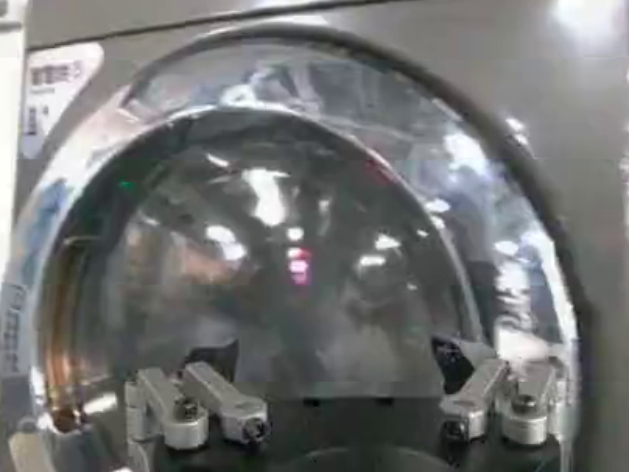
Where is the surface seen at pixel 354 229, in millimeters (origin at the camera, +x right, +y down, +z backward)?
(36, -6, -469)

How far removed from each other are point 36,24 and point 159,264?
12.74 inches

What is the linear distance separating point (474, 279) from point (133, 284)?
35.4cm

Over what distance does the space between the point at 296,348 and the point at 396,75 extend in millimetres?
262

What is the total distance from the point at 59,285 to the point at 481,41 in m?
0.479

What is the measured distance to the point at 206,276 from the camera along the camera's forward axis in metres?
0.524

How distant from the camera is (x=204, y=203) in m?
0.526

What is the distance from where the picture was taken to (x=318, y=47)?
468mm

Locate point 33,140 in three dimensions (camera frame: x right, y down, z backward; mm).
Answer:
(-325, -109, -591)

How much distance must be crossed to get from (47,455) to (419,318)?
402 mm

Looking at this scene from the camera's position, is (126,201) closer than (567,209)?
No

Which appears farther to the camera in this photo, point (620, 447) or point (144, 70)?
point (144, 70)

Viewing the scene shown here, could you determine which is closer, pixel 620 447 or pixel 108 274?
pixel 620 447

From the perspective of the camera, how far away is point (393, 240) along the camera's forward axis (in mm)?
454

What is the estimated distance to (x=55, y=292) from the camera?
547 mm

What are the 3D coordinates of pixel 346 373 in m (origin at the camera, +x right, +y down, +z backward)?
(0.028, 0.123, -0.466)

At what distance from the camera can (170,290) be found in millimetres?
539

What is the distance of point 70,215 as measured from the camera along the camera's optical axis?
1.763 ft

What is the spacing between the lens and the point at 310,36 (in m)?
0.465

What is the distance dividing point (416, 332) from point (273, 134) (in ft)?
0.737

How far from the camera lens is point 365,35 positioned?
17.49 inches
